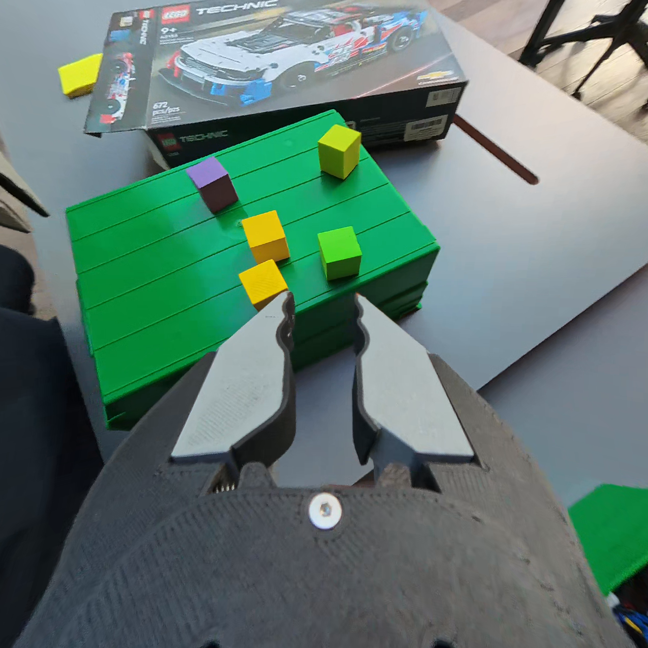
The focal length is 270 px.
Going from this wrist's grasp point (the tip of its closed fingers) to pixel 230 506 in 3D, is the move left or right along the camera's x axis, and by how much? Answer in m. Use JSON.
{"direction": "left", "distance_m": 0.017}

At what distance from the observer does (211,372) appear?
0.281 feet

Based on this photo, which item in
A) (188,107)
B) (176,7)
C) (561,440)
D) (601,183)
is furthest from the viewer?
(176,7)

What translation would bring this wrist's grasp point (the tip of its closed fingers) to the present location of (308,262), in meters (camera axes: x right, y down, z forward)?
(-0.011, -0.033, 0.056)

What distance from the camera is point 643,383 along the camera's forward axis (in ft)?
1.060

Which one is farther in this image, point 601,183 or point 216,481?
point 601,183

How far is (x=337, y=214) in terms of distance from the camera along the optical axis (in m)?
0.224

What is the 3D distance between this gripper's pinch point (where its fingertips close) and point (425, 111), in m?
0.341

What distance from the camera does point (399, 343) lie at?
10.0 centimetres

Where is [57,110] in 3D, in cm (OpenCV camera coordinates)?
(-43.7, -35.0, 44.5)

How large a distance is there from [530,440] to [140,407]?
0.391 metres

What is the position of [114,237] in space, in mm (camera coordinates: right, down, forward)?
(-172, -71, 224)

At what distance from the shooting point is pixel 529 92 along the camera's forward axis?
0.417m

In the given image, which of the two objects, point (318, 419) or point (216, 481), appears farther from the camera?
point (318, 419)

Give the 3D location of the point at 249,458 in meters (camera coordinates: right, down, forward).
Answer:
(-0.018, 0.032, 0.065)

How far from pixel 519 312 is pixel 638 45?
2.115 m

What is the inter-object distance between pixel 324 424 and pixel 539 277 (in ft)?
0.962

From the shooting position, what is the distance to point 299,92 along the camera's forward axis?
0.328 metres

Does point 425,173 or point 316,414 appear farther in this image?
point 425,173

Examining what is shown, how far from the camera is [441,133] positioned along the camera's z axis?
1.223 ft

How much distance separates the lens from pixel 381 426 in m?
0.069

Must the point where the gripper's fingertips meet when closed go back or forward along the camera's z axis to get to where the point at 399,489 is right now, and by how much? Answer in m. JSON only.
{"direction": "back", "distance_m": 0.097}

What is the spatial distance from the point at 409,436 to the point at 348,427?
209 mm

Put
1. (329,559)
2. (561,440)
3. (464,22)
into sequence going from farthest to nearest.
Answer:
(464,22)
(561,440)
(329,559)

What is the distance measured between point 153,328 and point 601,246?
0.479m

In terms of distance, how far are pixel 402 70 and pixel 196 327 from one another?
39.2cm

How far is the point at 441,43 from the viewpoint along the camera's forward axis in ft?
1.136
